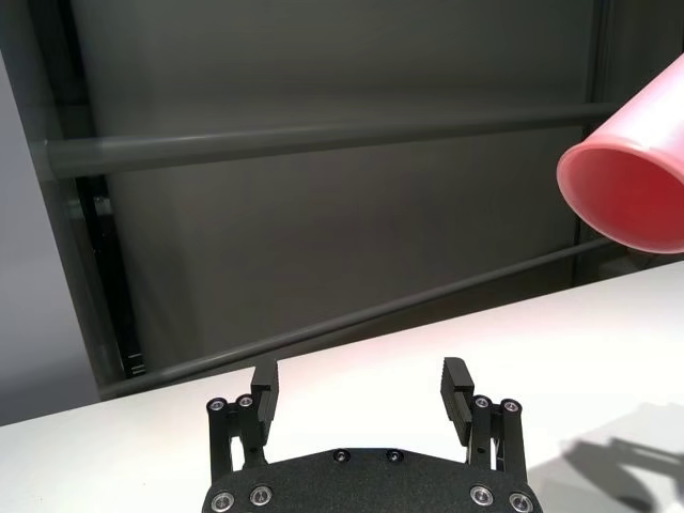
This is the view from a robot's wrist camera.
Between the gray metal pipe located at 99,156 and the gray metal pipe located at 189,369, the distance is 35.4 cm.
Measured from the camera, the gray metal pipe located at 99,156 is 52.3 cm away.
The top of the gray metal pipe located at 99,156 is 23.5 cm above the tabletop.
